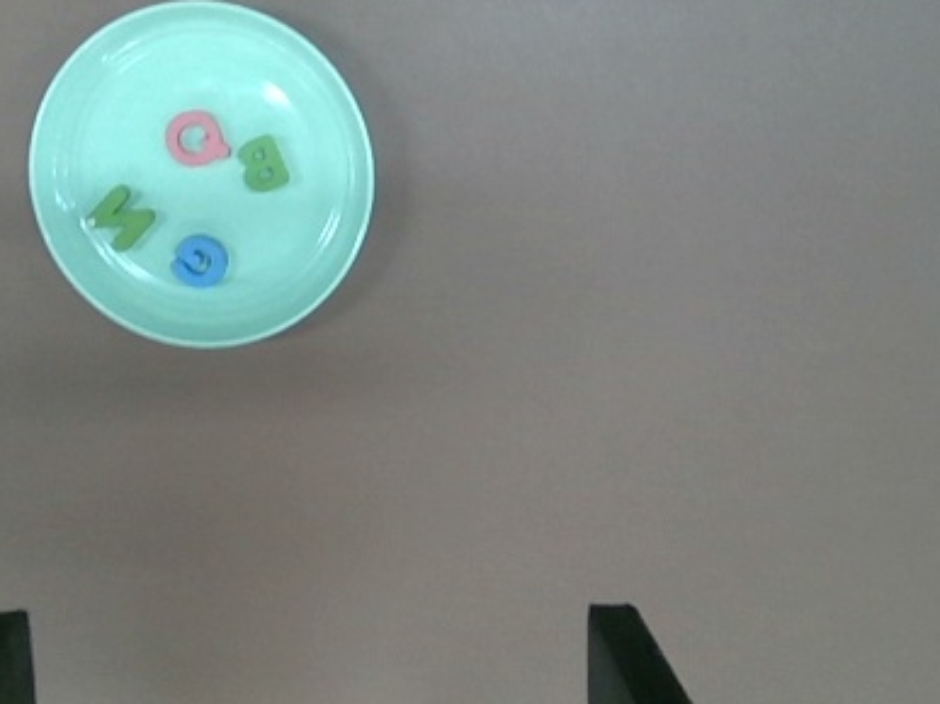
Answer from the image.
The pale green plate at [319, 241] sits 16 in from the gripper's fingertips.
